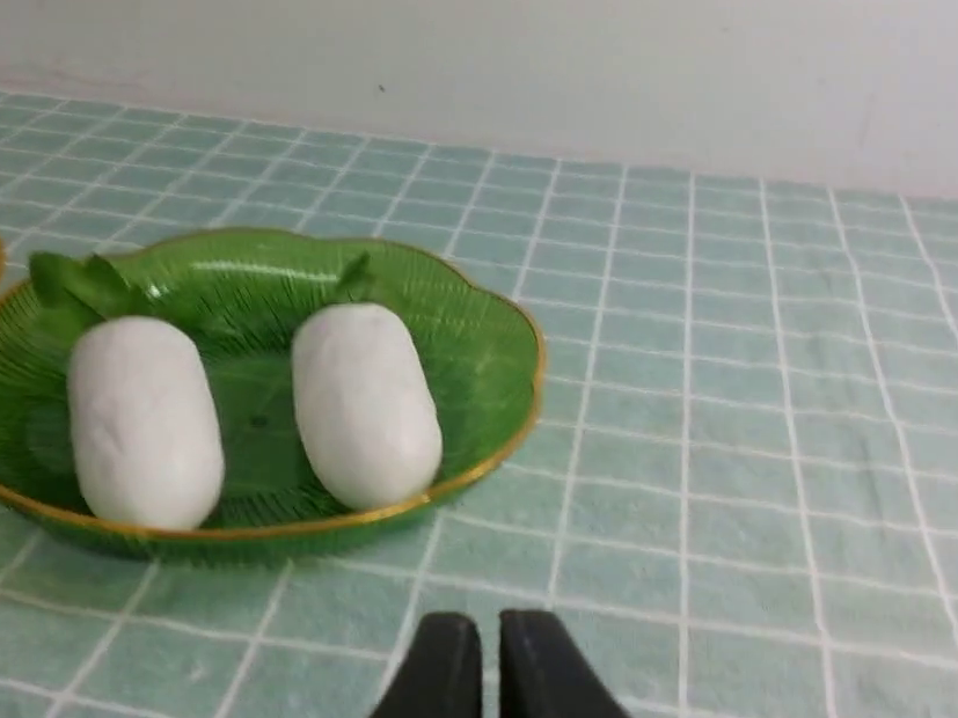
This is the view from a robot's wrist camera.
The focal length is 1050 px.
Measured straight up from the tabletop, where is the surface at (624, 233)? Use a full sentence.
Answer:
Relative to the tabletop, the height of the surface at (624, 233) is 0 cm.
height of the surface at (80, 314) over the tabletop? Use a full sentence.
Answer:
Relative to the tabletop, the height of the surface at (80, 314) is 3 cm.
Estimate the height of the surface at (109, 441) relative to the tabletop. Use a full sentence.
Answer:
The surface at (109, 441) is 4 cm above the tabletop.
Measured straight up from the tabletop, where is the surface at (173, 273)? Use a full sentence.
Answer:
Measured up from the tabletop, the surface at (173, 273) is at 3 cm.
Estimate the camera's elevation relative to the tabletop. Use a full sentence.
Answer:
The lens's height over the tabletop is 27 cm.
